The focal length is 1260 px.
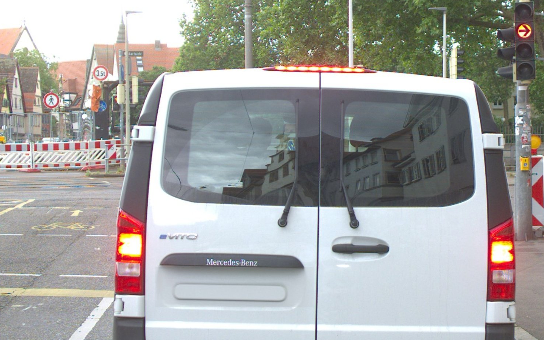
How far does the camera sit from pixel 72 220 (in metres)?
20.9

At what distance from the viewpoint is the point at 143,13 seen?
133 feet

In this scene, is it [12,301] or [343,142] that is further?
[12,301]

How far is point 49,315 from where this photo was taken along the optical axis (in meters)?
10.8

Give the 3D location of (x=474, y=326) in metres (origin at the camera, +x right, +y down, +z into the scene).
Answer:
(0.88, 0.67, 5.44)

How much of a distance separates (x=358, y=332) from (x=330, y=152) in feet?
2.57

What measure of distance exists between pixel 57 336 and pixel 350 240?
190 inches

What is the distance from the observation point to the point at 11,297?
1183cm

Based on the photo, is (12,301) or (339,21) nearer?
(12,301)

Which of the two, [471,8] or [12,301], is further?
[471,8]

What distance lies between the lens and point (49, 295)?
12.0m

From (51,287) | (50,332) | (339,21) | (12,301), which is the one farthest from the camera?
(339,21)

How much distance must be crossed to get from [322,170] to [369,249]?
39cm

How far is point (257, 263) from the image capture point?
544cm

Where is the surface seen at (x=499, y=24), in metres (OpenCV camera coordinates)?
(8.91, -5.67, 49.15)

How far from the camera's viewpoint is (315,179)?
5.48 metres

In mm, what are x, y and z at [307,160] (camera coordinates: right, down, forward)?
(153, -41, 5497)

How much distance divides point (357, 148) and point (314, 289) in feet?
2.09

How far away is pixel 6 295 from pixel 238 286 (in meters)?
6.97

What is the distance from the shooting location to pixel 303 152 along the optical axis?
5368 millimetres

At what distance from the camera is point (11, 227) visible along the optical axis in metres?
19.4

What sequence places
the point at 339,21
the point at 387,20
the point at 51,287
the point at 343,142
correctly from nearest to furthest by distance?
the point at 343,142
the point at 51,287
the point at 387,20
the point at 339,21

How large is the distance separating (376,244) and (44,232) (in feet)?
44.7
